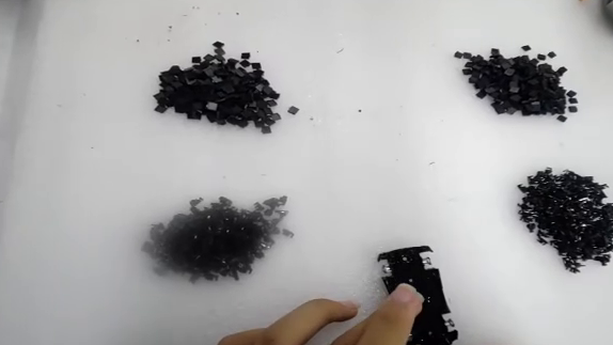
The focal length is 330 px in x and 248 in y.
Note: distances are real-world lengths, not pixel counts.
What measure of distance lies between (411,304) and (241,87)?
180 millimetres

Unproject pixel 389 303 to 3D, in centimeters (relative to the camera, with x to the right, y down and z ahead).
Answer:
(3.6, 7.5, 13.3)

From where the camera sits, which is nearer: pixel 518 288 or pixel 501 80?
pixel 518 288

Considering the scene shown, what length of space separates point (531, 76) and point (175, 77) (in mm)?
230

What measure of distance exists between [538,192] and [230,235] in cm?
18.6

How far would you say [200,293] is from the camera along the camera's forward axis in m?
0.171

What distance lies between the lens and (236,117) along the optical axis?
20.9 centimetres

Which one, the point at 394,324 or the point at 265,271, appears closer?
the point at 394,324

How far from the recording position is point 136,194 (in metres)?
0.191

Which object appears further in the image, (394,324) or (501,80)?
(501,80)

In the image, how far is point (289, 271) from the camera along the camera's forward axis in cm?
17.7

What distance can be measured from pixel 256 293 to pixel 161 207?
81 mm

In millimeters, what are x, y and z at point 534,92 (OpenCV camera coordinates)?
(153, -70, 220)

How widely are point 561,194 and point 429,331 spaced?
0.441 feet

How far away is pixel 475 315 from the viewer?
16.6cm

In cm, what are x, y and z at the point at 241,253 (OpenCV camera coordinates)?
(-3.5, 5.9, 17.8)

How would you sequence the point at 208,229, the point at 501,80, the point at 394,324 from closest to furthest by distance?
the point at 394,324 → the point at 208,229 → the point at 501,80

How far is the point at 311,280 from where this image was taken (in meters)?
0.175

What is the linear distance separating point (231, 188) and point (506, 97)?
197 millimetres

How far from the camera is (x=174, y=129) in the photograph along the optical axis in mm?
209

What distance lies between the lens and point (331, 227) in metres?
0.187

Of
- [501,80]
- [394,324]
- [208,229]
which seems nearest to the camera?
[394,324]

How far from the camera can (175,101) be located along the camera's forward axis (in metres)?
0.212
